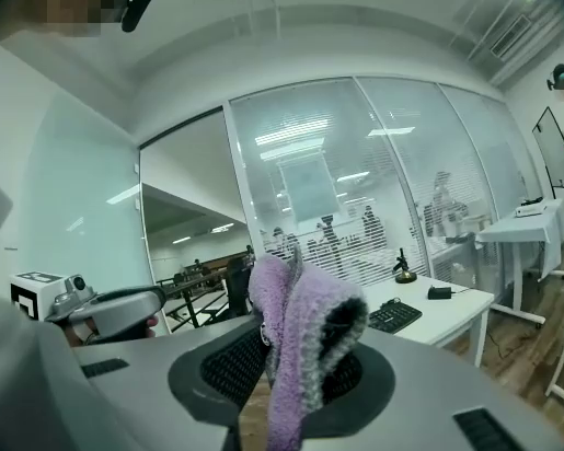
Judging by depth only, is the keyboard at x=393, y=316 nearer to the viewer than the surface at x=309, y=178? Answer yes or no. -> Yes.
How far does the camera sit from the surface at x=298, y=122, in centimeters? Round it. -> 111 centimeters.
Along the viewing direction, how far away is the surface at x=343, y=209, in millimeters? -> 1021 millimeters.
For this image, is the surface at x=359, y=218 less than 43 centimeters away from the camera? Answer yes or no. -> No.
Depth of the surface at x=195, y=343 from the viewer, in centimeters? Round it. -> 6 centimeters.
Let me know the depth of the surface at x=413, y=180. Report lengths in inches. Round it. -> 39 inches.
